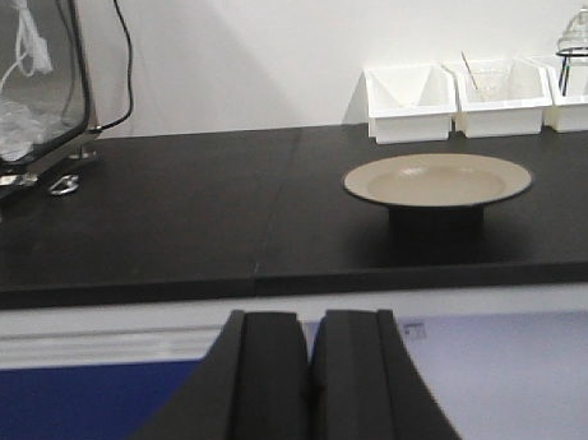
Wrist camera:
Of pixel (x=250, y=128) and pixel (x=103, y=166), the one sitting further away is pixel (x=250, y=128).
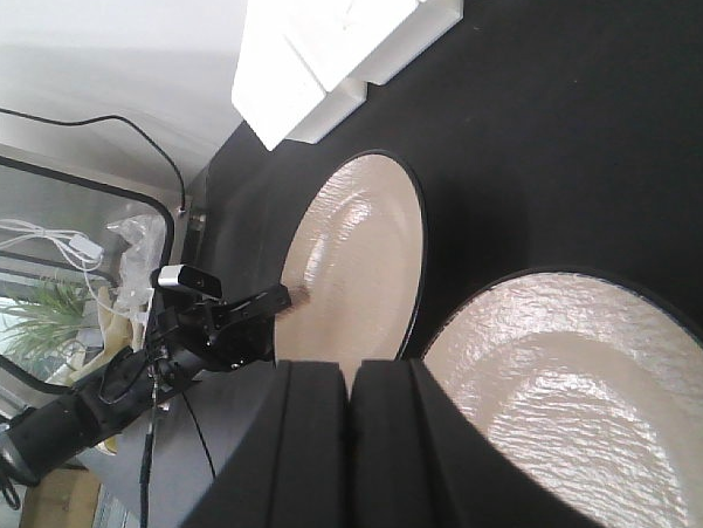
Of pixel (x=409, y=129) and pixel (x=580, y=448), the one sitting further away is pixel (x=409, y=129).
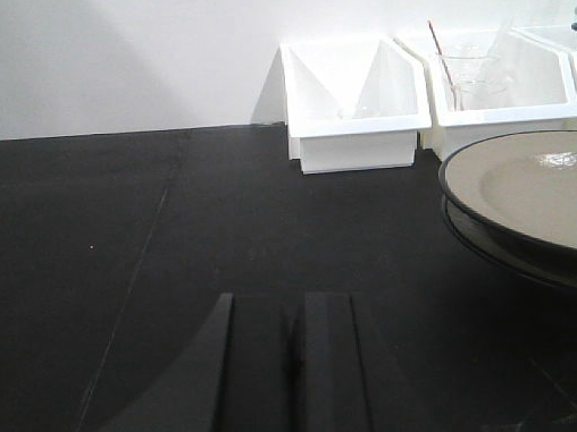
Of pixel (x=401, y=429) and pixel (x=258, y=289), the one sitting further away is pixel (x=258, y=289).
